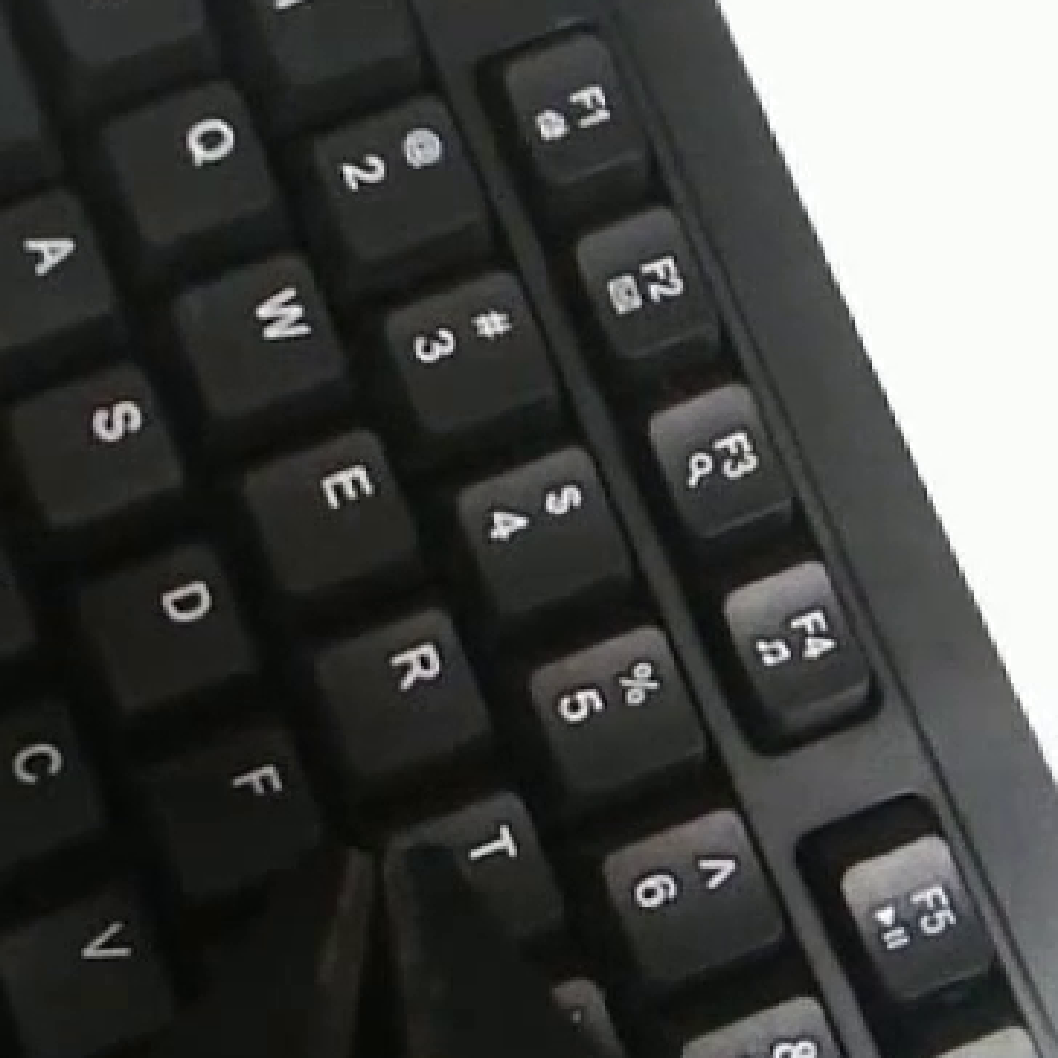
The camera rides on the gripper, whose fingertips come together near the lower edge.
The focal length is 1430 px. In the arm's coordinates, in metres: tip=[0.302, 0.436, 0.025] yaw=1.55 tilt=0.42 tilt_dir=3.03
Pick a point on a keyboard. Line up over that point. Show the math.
Keyboard: pixel (100, 425)
Where the gripper would land: (364, 990)
Offset right in the picture: about -0.026 m
Offset up in the picture: about 0.054 m
Picture right, in the arm's axes = (cos(yaw), sin(yaw)) = (cos(1.55), sin(1.55)) = (0.021, 1.000)
Picture up, in the arm's axes = (-sin(yaw), cos(yaw)) = (-1.000, 0.021)
Move = offset right * picture right + offset up * picture up = -0.026 * (0.021, 1.000) + 0.054 * (-1.000, 0.021) = (-0.055, -0.025) m
Target = tip + move = (0.302, 0.436) + (-0.055, -0.025) = (0.247, 0.411) m
Distance to move = sqrt((-0.055)^2 + (-0.025)^2) = 0.060 m
Already lined up (within 0.02 m)? 0.060 >= 0.02, so no
